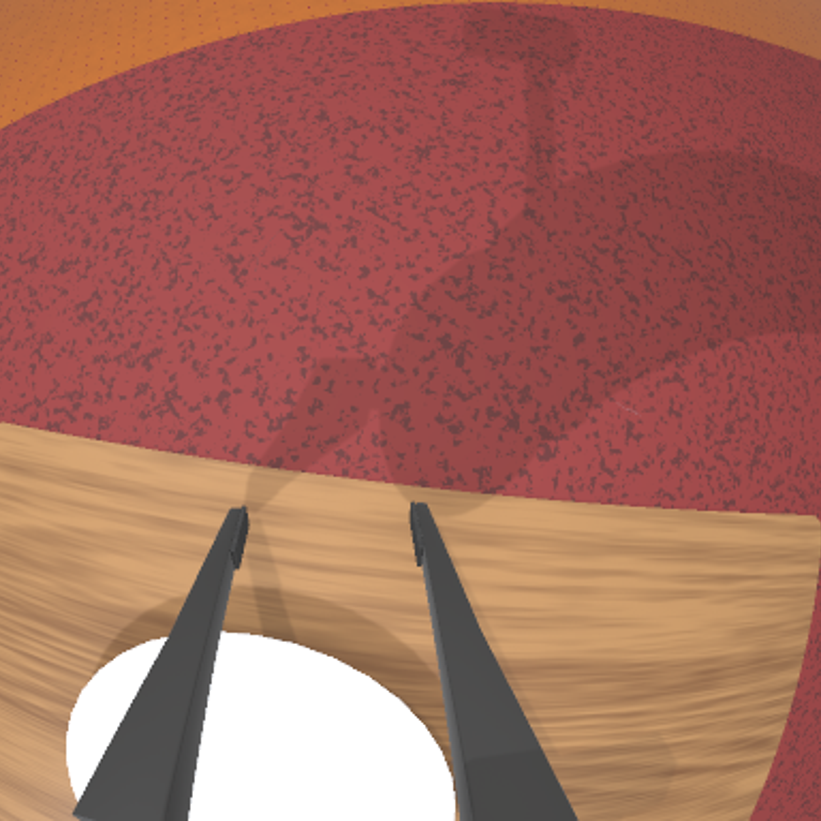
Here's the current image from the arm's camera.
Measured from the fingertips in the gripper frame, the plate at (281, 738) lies 1 inch left, 3 inches down and 2 inches back.
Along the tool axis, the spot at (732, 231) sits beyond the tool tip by 3 inches.
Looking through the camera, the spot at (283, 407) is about 8 inches away.
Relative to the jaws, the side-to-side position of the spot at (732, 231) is 9 inches right.
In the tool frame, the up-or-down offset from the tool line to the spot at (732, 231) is 5 inches up.
